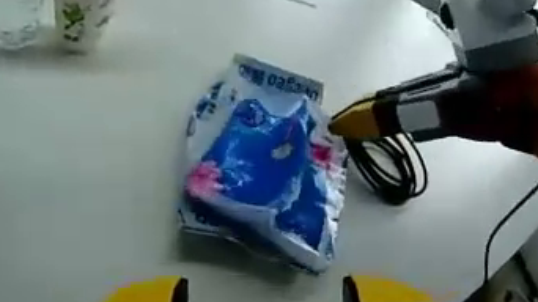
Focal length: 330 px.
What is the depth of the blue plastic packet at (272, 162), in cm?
25.2
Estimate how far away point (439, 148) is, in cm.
45.5
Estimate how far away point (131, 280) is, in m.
0.17
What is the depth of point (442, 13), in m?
0.21
